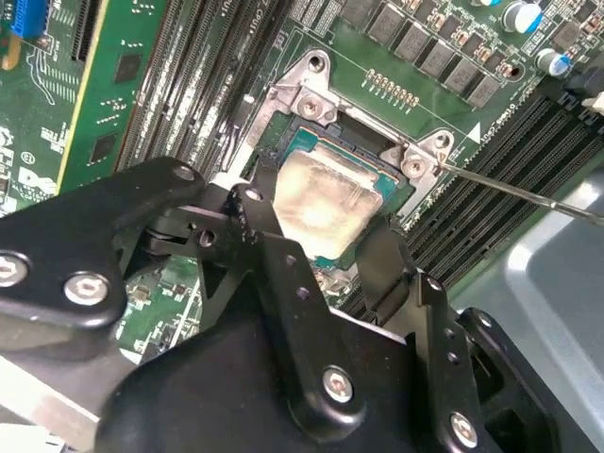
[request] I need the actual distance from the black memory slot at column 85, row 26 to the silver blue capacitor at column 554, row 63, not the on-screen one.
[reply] about 14.9 centimetres
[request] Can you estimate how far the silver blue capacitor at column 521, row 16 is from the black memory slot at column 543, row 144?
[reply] about 5.1 centimetres
